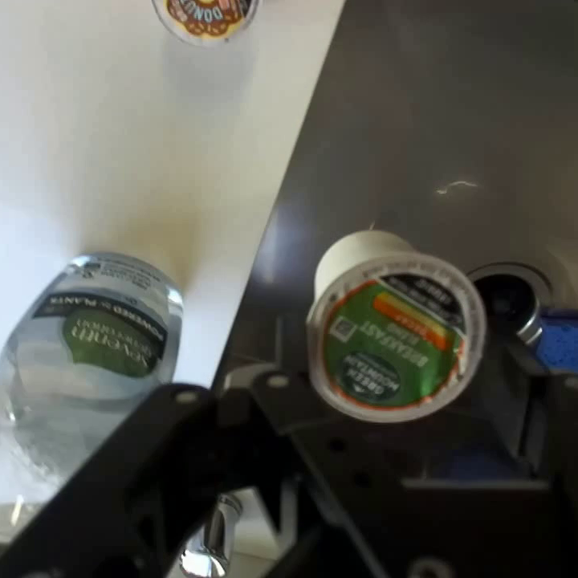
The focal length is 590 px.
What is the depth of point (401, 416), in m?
0.17
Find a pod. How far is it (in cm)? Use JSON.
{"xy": [386, 346], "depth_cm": 15.9}
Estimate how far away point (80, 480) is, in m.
0.09
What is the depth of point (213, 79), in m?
0.32
